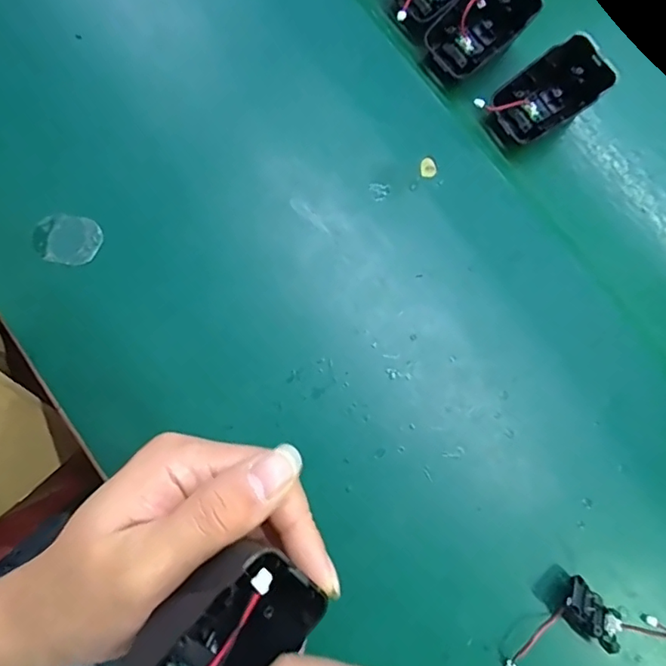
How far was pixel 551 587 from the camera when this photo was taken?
28.3cm

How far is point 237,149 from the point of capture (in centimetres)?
32.9

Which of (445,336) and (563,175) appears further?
(563,175)

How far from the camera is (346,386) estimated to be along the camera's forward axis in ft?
0.977

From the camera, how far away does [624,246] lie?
13.76 inches

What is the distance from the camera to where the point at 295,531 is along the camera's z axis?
7.23 inches

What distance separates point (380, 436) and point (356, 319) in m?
0.069

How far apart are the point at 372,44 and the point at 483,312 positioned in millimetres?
199

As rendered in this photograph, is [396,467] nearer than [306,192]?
Yes

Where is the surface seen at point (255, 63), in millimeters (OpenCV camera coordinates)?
(-50, -175, 337)

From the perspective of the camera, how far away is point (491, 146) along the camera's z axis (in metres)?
0.353

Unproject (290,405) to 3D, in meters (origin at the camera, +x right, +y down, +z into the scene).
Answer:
(-0.024, 0.040, 0.292)

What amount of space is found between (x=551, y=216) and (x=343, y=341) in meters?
0.169

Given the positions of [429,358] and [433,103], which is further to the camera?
[433,103]

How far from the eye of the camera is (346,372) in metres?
0.300

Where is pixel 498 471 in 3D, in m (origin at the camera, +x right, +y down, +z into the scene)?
(0.093, 0.078, 0.293)

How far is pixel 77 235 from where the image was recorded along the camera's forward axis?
0.976 ft

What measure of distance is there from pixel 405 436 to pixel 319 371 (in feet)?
0.202

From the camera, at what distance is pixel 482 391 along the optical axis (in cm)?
30.3

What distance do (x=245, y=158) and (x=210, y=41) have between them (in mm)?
82

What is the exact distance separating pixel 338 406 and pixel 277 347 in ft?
0.160
